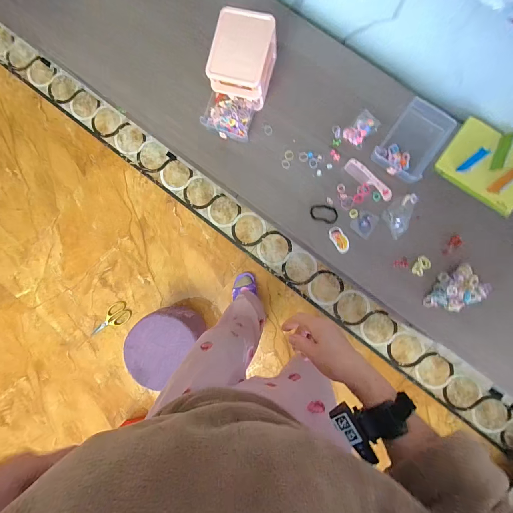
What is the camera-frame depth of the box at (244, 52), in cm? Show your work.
Edge pixels: (254, 11), (232, 98)
Physical span across the line of sight: about 21.6 cm
Span in the image = sqrt((254 - 232)^2 + (98 - 11)^2) = 90 px
Focal length: about 280 px
Depth = focal length * physical span / span in the image = 280 * 21.6 / 90 = 67.2 cm
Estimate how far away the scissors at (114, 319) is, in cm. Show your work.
Edge pixels: (92, 335), (128, 307)
Physical span across the line of sight: about 19.6 cm
Span in the image = sqrt((128 - 92)^2 + (335 - 307)^2) = 46 px
Depth = focal length * physical span / span in the image = 280 * 19.6 / 46 = 119.3 cm
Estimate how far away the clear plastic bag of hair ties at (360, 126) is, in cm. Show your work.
Edge pixels: (373, 116), (348, 142)
Physical span across the line of sight: about 9.2 cm
Span in the image = sqrt((373 - 348)^2 + (142 - 116)^2) = 36 px
Depth = focal length * physical span / span in the image = 280 * 9.2 / 36 = 71.6 cm
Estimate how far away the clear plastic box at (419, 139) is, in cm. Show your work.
Edge pixels: (436, 107), (388, 173)
Physical span across the line of sight: about 19.6 cm
Span in the image = sqrt((436 - 388)^2 + (173 - 107)^2) = 82 px
Depth = focal length * physical span / span in the image = 280 * 19.6 / 82 = 66.9 cm
